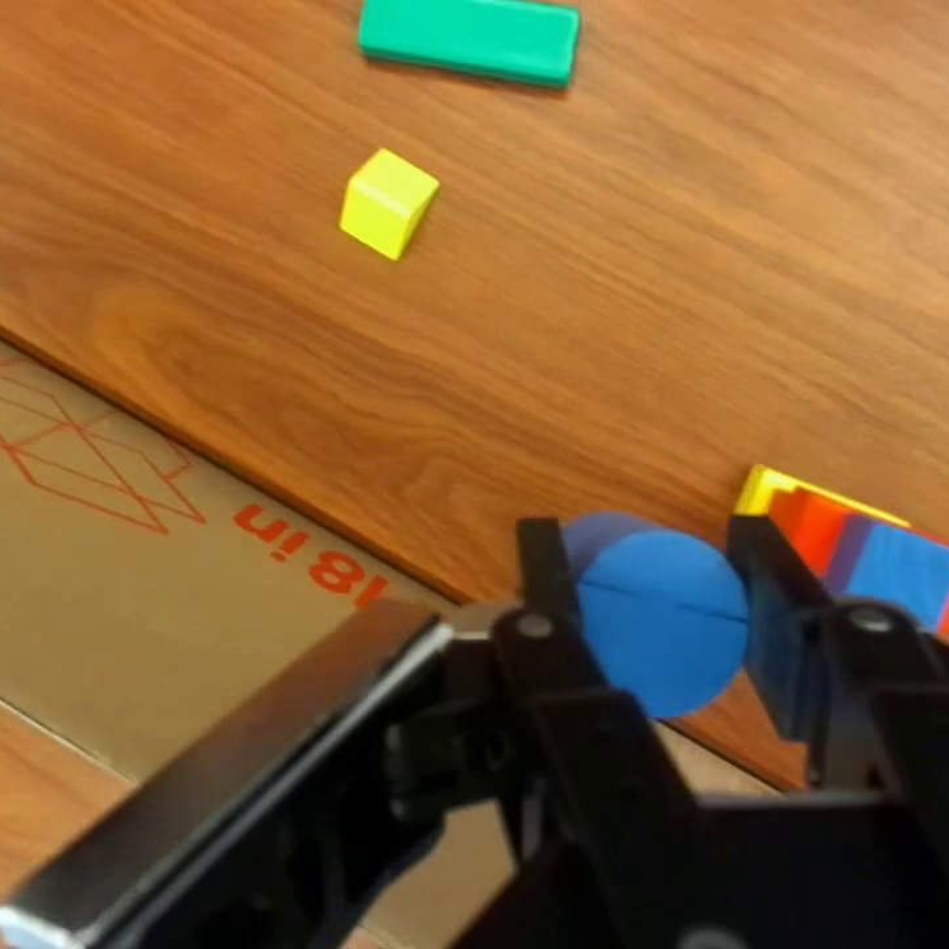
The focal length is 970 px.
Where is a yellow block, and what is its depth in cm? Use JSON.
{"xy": [392, 186], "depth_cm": 40.8}
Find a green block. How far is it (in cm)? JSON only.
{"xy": [485, 37], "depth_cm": 39.9}
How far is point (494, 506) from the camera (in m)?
0.43
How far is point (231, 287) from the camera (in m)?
0.44
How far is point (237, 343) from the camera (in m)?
0.44
